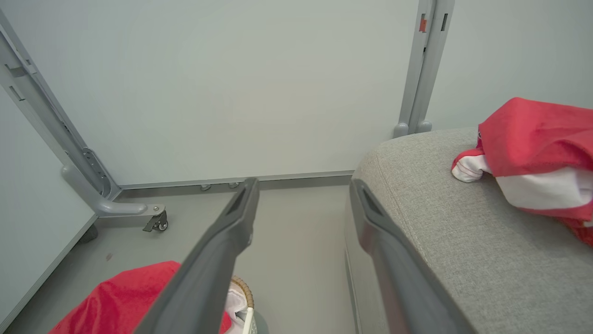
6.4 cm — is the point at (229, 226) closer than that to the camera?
nope
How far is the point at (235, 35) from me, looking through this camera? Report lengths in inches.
20.4 in
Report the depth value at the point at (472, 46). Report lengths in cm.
52.5 cm
